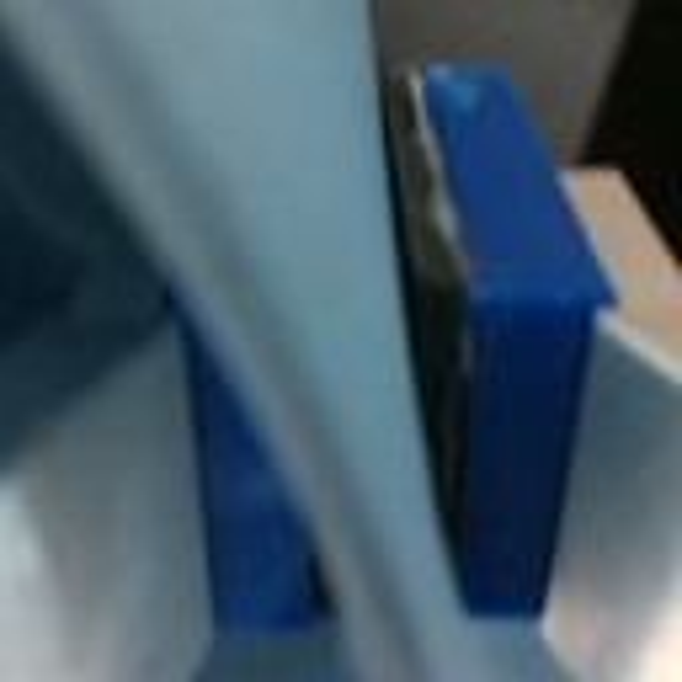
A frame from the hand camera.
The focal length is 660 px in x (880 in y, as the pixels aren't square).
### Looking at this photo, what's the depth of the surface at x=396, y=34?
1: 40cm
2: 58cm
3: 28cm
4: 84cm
2

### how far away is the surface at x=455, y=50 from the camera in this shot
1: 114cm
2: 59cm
2

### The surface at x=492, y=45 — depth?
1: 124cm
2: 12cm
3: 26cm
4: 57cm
4

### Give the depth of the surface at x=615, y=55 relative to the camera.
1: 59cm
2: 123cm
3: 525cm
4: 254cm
1

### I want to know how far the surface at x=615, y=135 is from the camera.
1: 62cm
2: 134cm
1

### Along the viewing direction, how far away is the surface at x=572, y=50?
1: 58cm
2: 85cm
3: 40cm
1

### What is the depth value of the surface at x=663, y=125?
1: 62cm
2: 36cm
1

